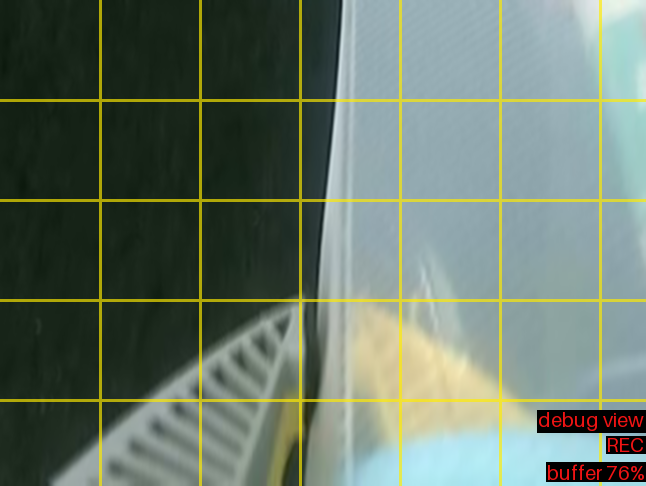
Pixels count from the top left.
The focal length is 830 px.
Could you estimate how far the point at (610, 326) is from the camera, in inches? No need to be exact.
7
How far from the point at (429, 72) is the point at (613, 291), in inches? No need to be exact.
3
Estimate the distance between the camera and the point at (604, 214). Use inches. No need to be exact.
8
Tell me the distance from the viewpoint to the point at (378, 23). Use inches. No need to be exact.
9
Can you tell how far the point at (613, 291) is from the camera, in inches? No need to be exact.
8
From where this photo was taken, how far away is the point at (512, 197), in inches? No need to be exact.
8
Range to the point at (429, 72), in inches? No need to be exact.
8
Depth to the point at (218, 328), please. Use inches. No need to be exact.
8
